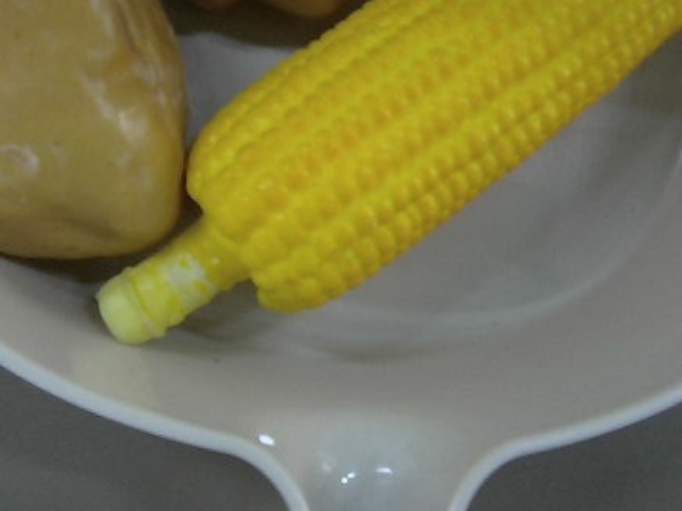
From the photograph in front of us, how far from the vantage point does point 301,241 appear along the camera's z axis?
15.2 cm

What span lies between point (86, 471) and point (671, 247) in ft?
0.534

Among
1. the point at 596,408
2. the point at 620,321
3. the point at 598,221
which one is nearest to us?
the point at 596,408

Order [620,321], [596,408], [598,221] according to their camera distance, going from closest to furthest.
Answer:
[596,408] < [620,321] < [598,221]

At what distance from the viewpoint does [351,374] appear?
0.578 feet

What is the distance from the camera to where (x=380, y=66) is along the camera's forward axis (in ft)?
0.514

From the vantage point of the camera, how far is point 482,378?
0.171 meters

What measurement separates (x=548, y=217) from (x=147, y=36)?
0.116m

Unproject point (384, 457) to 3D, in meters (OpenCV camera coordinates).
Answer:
(0.009, 0.042, 0.149)

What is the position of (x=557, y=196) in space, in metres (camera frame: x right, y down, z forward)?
(0.060, -0.016, 0.205)

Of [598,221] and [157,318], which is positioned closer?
[157,318]

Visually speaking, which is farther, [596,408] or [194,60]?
[194,60]

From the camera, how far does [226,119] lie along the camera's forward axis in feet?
0.503

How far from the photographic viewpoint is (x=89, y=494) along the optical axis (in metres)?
0.187

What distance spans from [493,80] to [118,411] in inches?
4.03

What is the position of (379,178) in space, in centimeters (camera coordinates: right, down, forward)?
(0.8, -1.6, 15.4)

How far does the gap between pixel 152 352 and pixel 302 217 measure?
0.155 ft

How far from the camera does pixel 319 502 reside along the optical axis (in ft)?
0.459

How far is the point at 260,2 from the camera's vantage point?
18.6cm

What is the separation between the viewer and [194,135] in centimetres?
19.0

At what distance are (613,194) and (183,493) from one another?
14.3 centimetres

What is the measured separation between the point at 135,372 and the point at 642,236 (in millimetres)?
138

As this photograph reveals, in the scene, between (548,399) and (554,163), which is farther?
(554,163)
